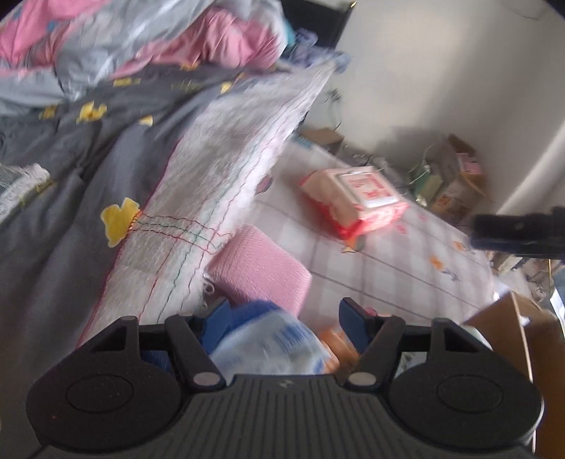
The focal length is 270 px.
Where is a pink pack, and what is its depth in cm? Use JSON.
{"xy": [251, 268], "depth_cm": 25.6}
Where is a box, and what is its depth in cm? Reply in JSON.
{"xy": [462, 191], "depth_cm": 147.1}
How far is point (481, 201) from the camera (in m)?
1.439
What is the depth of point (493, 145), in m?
1.384
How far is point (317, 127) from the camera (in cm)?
180.6
